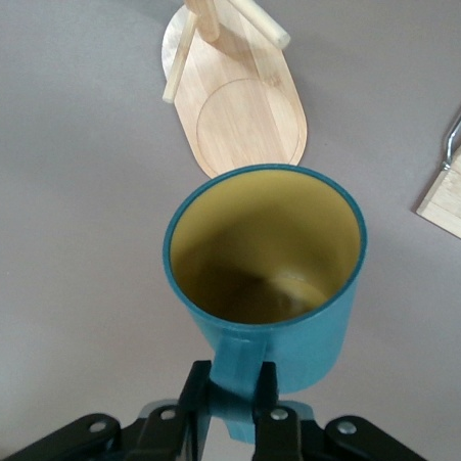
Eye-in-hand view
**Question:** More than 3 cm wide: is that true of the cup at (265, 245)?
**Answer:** yes

